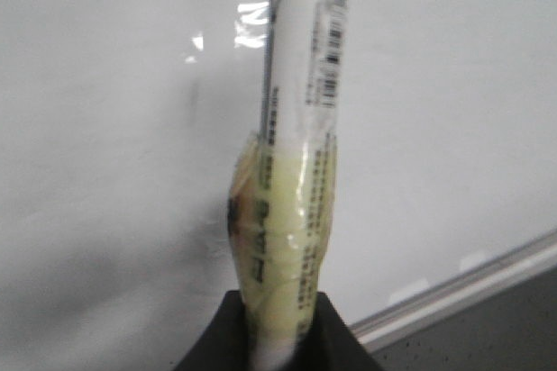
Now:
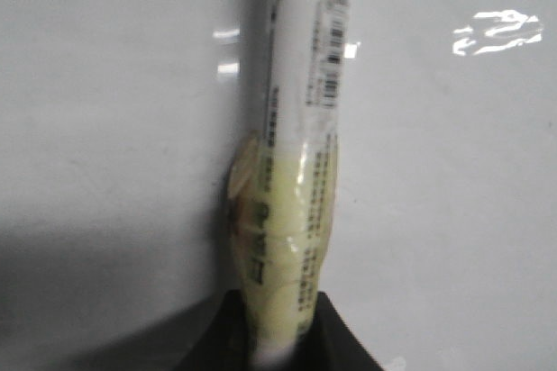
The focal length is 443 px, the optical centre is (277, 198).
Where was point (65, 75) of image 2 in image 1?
[10, 110]
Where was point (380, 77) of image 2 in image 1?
[233, 51]
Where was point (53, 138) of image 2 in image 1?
[17, 154]
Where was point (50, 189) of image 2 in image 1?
[27, 189]
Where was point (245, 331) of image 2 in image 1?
on the gripper
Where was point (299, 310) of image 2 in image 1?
moved
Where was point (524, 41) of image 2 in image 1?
out of view
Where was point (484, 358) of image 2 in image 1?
[404, 242]
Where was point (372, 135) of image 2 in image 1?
[243, 94]
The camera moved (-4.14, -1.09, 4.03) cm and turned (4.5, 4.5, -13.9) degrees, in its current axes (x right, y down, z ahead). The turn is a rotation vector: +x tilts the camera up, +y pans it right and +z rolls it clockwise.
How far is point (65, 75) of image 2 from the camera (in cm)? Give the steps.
In image 1: (10, 110)
Lens distortion: small
With the camera's turn undone = (10, 110) rotated by (-4.5, -4.5, 13.9) degrees = (-8, 75)
Disparity in x = -8 - 65 = -73 px
Pixels from centre = -8 - 277 = -285 px
Depth = (focal length × move right - pixels from centre × move ahead) / disparity = (443 × (-4.14) - (-285) × 4.03) / (-73) = (-1834.02 - (-1148.55)) / (-73) = -685.47 / (-73) = 9.4 cm
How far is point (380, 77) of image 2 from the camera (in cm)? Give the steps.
In image 1: (233, 51)
Lens distortion: small
With the camera's turn undone = (233, 51) rotated by (-4.5, -4.5, 13.9) degrees = (231, 77)
Disparity in x = 231 - 380 = -149 px
Pixels from centre = 231 - 277 = -46 px
Depth = (focal length × move right - pixels from centre × move ahead) / disparity = (443 × (-4.14) - (-46) × 4.03) / (-149) = (-1834.02 - (-185.38)) / (-149) = -1648.64 / (-149) = 11.1 cm
